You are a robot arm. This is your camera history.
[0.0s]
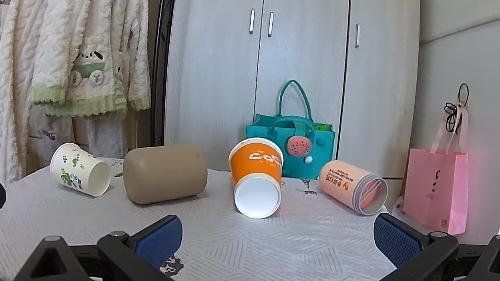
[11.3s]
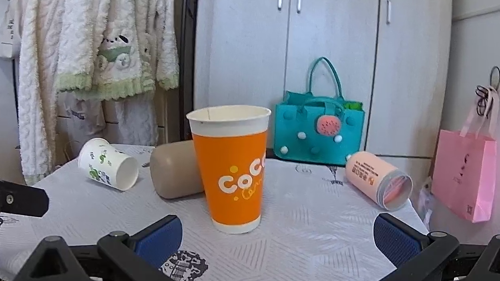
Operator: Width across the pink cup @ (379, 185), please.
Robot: ~5.9cm
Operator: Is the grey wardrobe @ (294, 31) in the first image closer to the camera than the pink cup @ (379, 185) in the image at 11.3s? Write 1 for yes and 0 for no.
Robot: 0
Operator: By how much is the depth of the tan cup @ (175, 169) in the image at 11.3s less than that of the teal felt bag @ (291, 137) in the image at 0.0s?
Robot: 57.8cm
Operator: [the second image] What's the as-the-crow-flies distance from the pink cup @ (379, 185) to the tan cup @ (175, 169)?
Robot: ~27.5cm
